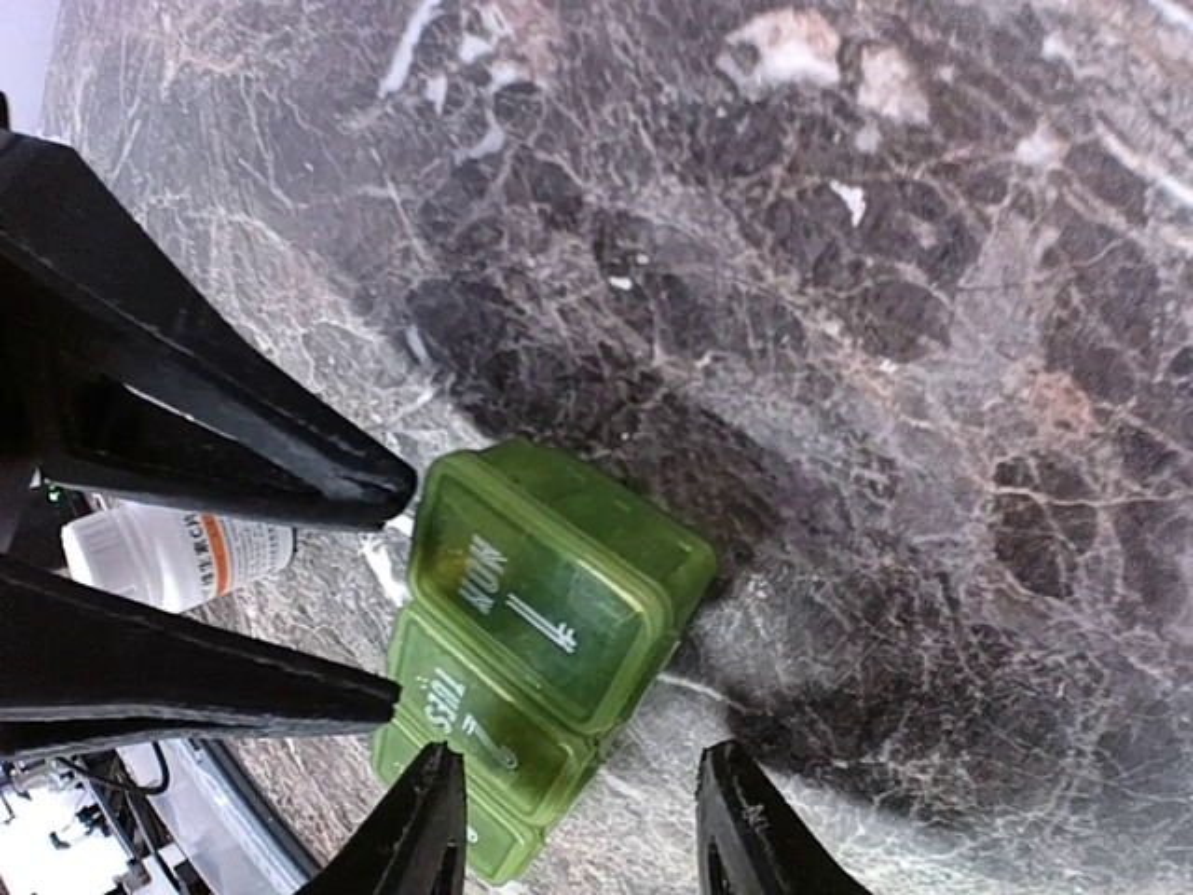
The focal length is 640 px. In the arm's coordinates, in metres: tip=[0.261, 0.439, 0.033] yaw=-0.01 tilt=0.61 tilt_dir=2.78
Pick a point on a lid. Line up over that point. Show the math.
Lid: pixel (101, 560)
Going straight down, the gripper lands at: (581, 772)
Offset right in the image ≈ -0.106 m
Offset up in the image ≈ 0.022 m
Image right, in the arm's axes = (cos(yaw), sin(yaw)) = (cos(-0.01), sin(-0.01)) = (1.000, -0.010)
Image up, in the arm's axes = (-sin(yaw), cos(yaw)) = (0.010, 1.000)
Move = offset right * image right + offset up * image up = -0.106 * (1.000, -0.010) + 0.022 * (0.010, 1.000) = (-0.106, 0.023) m
Target = tip + move = (0.261, 0.439) + (-0.106, 0.023) = (0.155, 0.462) m
Length of the move = sqrt((-0.106)^2 + 0.023^2) = 0.108 m
Lined up to begin with (within 0.02 m)? 0.108 >= 0.02, so no
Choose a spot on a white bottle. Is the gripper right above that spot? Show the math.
White bottle: pixel (172, 560)
Going straight down, the gripper lands at: (581, 772)
Offset right in the image ≈ -0.104 m
Offset up in the image ≈ 0.017 m
Image right, in the arm's axes = (cos(yaw), sin(yaw)) = (cos(-0.01), sin(-0.01)) = (1.000, -0.010)
Image up, in the arm's axes = (-sin(yaw), cos(yaw)) = (0.010, 1.000)
Move = offset right * image right + offset up * image up = -0.104 * (1.000, -0.010) + 0.017 * (0.010, 1.000) = (-0.104, 0.018) m
Target = tip + move = (0.261, 0.439) + (-0.104, 0.018) = (0.157, 0.457) m
Length of the move = sqrt((-0.104)^2 + 0.018^2) = 0.106 m
Lined up (within 0.02 m)? 0.106 >= 0.02, so no
